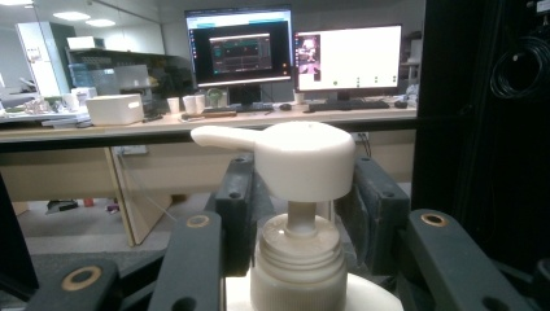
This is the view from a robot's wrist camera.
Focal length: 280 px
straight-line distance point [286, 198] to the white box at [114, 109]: 1.62 metres
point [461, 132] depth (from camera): 1.07 metres
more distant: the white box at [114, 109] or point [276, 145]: the white box at [114, 109]
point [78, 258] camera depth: 1.62 metres
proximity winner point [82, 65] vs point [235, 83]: point [235, 83]
